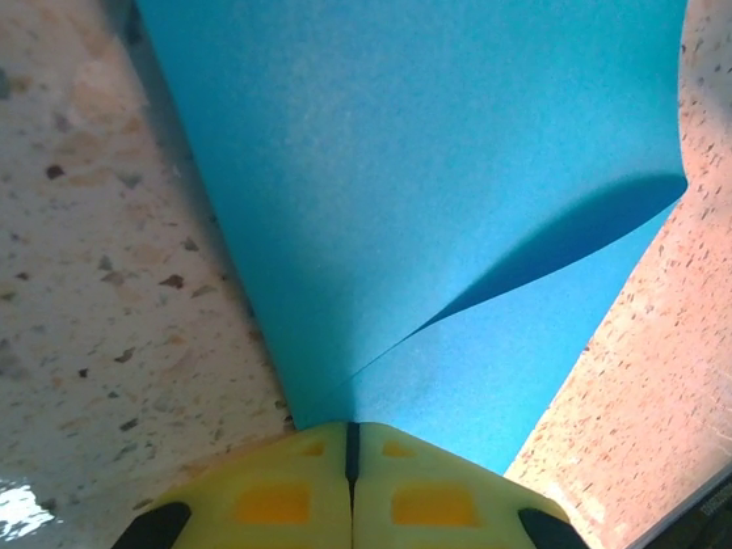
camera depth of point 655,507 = 28.8 cm
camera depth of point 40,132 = 4.6 cm
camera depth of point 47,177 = 4.8 cm
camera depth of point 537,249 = 10.1 cm
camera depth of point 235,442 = 8.0 cm
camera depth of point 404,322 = 8.8 cm
